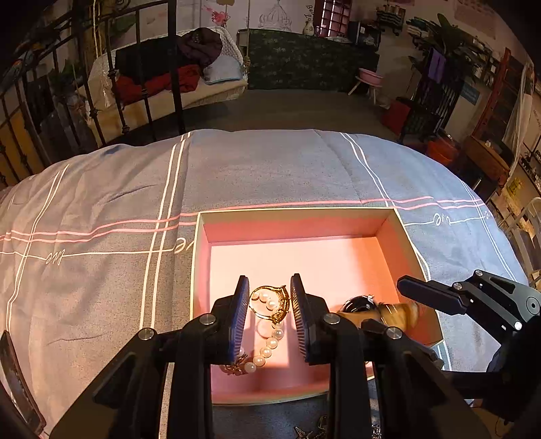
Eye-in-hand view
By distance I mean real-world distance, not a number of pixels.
I'm wondering how far the spot at pixel (112,115) is from the spot at pixel (182,196). No need to be exact.

around 115 cm

What's the depth of the spot at pixel (182,196) in this frame? No need to be exact.

around 25 cm

If I'm looking through this camera, how far away is the spot at pixel (124,236)? No need to be exact.

around 21 cm

What's the z-distance of the spot at pixel (392,135) from the camera? No need to be exact.

around 158 cm

Find the difference in distance from the camera, the spot at pixel (234,246) versus the spot at pixel (240,216). No need to be exact.

around 3 cm

Is the spot at pixel (112,180) or the spot at pixel (112,115) the nearer one?

the spot at pixel (112,180)

